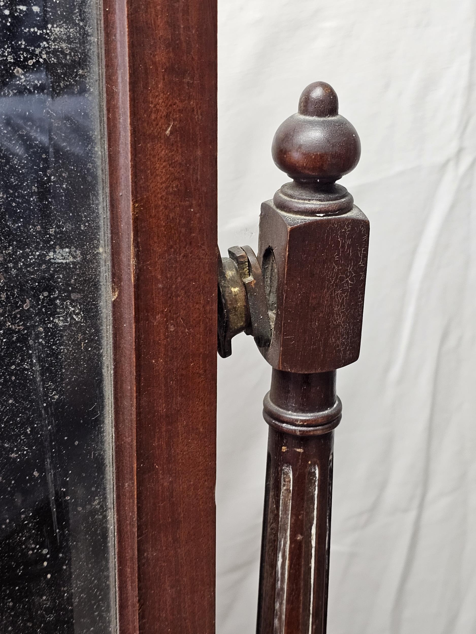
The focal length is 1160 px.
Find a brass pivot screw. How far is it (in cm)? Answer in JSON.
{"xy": [242, 300], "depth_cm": 43.3}
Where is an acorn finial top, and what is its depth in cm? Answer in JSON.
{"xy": [316, 139], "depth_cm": 42.0}
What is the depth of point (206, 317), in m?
0.397
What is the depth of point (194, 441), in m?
0.407
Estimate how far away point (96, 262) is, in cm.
38.3
